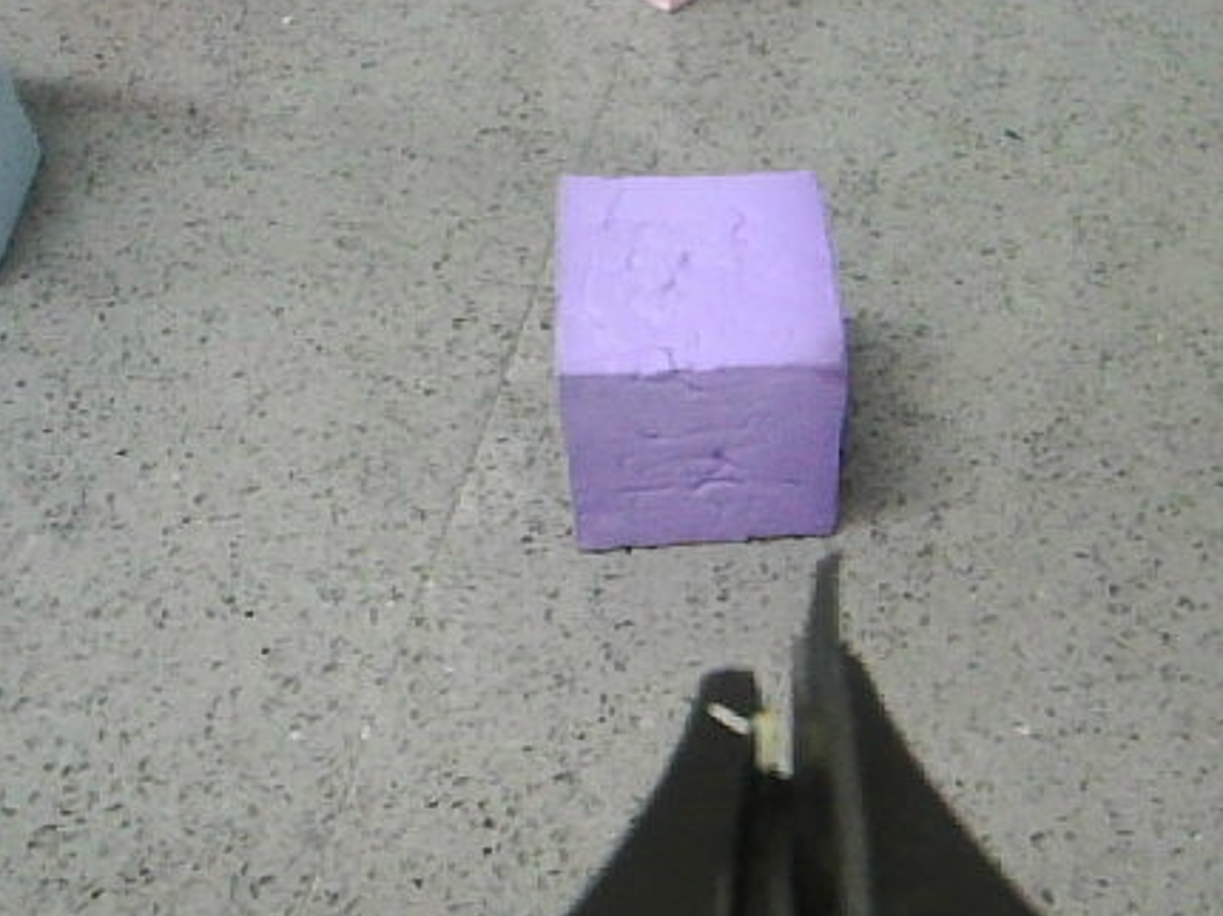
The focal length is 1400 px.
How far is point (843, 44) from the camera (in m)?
0.447
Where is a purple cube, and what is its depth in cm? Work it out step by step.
Position in the image: (698, 300)
Edges: (696, 177), (705, 538)
Apparent span = sqrt((705 - 696)^2 + (538 - 177)^2) = 361 px
Physical span ≈ 8.0 cm
Depth = focal length * physical span / apparent span = 1400 * 8.0 / 361 = 31.0 cm
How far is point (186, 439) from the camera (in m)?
0.336
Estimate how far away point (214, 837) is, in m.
0.270
